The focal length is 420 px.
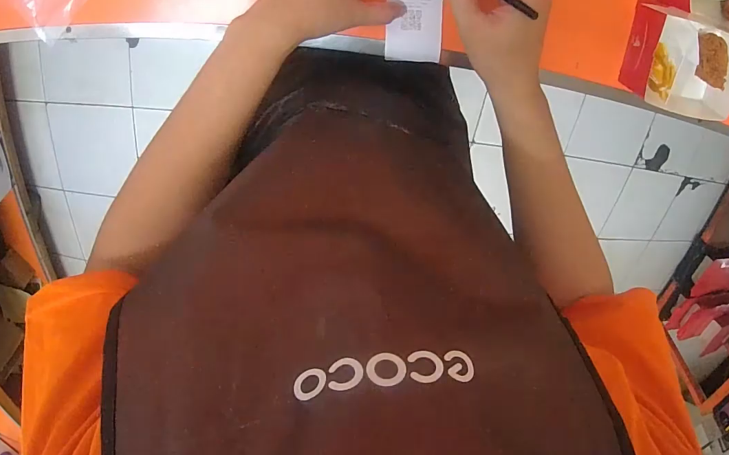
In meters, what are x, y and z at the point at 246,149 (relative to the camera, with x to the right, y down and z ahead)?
(-0.082, -0.053, 0.284)

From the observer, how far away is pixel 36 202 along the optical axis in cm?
152.9

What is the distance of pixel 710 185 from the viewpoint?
6.300ft

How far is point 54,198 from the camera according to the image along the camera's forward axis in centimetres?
158.9

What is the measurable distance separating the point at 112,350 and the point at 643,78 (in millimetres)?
546

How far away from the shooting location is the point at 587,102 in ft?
4.848

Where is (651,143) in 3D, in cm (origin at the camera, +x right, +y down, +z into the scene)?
(137.0, -36.0, 165.1)

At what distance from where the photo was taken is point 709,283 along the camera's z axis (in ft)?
7.538

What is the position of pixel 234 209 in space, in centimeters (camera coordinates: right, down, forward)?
(-7.9, -1.0, 24.9)

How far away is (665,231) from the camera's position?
2026mm

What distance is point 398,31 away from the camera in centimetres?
38.8

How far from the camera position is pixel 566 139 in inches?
61.01

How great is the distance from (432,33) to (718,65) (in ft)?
1.342

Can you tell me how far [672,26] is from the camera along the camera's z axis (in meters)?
0.361
